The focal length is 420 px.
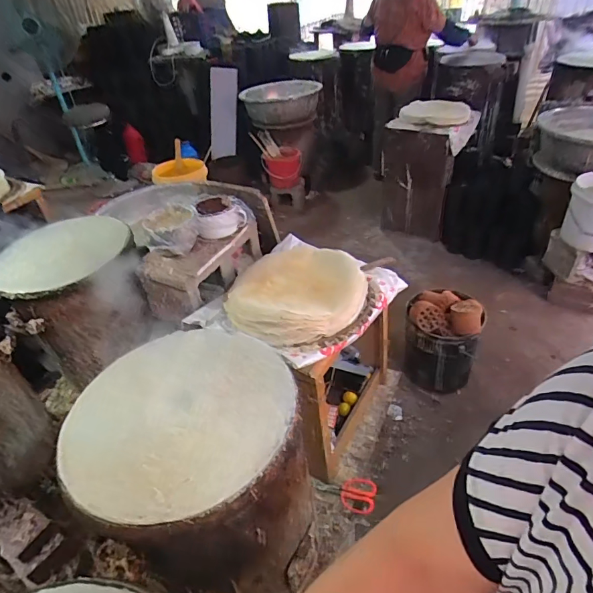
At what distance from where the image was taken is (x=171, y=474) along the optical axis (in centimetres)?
59.4

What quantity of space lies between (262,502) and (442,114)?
2.175 metres

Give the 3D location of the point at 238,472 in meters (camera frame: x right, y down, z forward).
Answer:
(-0.081, 0.247, 0.588)

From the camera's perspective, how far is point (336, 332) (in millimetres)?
1048

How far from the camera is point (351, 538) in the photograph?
0.978 m

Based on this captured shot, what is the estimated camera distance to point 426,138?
2.141 metres

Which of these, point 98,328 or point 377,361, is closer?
point 98,328

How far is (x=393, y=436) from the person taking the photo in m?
1.539

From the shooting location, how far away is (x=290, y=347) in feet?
3.425

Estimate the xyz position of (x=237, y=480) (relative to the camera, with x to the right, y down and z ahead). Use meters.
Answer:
(-0.081, 0.255, 0.578)

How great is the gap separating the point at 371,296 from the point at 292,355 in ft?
1.010

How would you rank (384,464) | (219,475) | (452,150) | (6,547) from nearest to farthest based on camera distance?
(219,475) < (6,547) < (384,464) < (452,150)

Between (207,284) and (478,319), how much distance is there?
946mm

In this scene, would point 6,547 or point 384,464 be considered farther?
point 384,464

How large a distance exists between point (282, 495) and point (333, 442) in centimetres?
64.0

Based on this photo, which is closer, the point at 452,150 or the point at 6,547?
the point at 6,547

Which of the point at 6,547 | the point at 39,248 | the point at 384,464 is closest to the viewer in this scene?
the point at 6,547

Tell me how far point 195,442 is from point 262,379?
15.0 cm

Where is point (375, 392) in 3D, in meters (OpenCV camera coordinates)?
(0.275, 0.336, 1.467)

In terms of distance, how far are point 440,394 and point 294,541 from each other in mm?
1049

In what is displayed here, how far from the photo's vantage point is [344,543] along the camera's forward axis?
0.966m

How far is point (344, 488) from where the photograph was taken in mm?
1227

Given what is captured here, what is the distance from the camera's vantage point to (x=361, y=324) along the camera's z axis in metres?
1.074
